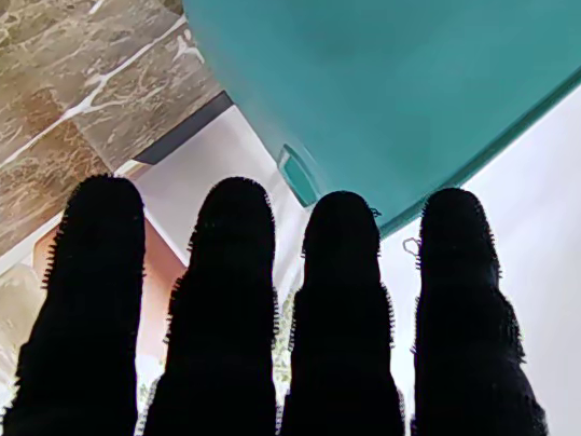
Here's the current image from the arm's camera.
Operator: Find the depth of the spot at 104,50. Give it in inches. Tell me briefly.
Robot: The camera is 11.2 inches from the spot at 104,50.
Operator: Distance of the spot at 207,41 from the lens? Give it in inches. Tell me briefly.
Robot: Depth: 10.3 inches.
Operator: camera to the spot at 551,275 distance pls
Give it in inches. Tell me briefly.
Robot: Somewhere near 23.1 inches.
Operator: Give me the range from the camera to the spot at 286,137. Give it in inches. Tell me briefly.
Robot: The camera is 9.5 inches from the spot at 286,137.
